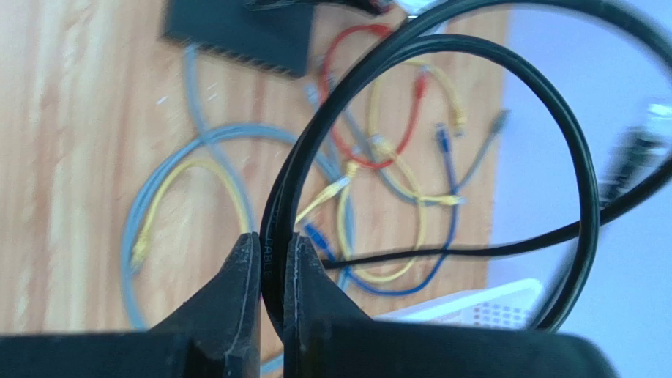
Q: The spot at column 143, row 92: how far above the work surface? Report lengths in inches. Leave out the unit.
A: 0.0
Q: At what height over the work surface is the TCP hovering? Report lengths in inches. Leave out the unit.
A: 12.3
